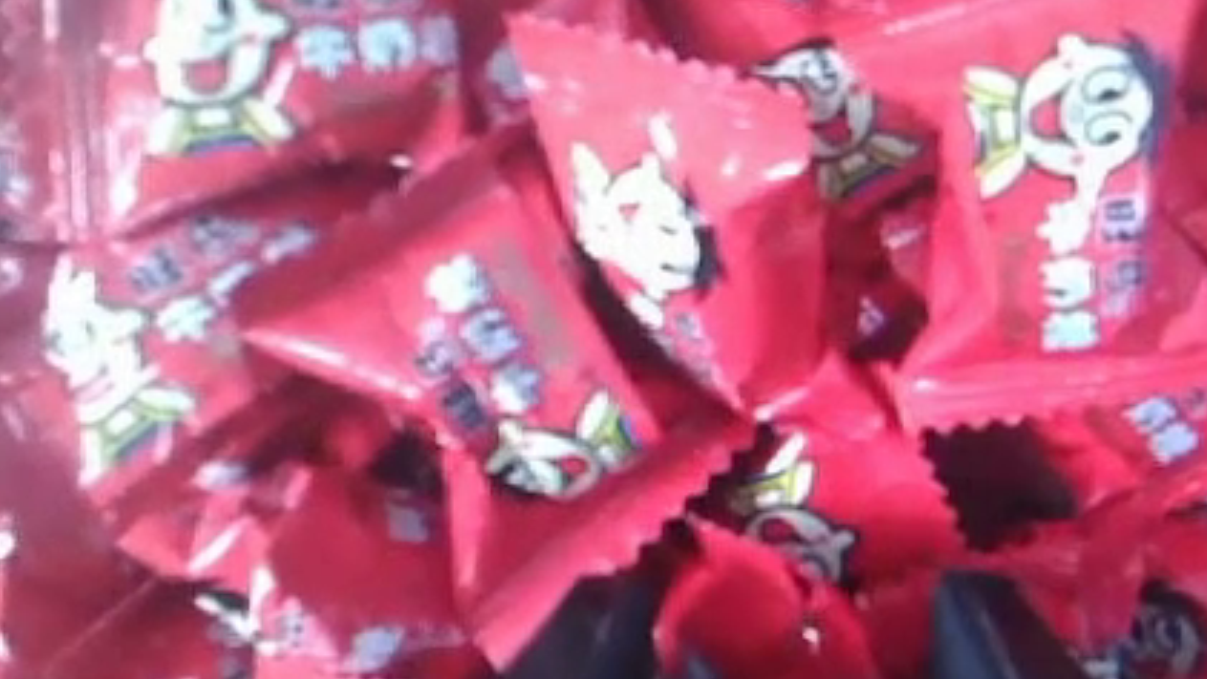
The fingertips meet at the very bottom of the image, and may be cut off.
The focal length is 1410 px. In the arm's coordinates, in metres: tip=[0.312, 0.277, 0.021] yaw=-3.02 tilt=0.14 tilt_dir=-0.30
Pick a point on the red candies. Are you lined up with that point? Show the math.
Red candies: at (1062, 219)
Where the gripper would land: (804, 617)
Offset right in the image: about 0.020 m
Offset up in the image: about 0.039 m
Image right, in the arm's axes = (cos(yaw), sin(yaw)) = (cos(-3.02), sin(-3.02)) = (-0.993, -0.121)
Image up, in the arm's axes = (-sin(yaw), cos(yaw)) = (0.121, -0.993)
Move = offset right * image right + offset up * image up = 0.020 * (-0.993, -0.121) + 0.039 * (0.121, -0.993) = (-0.015, -0.041) m
New position = tip + move = (0.312, 0.277) + (-0.015, -0.041) = (0.297, 0.236) m
Distance to move = sqrt((-0.015)^2 + (-0.041)^2) = 0.044 m
Lined up (within 0.02 m)? 0.044 >= 0.02, so no
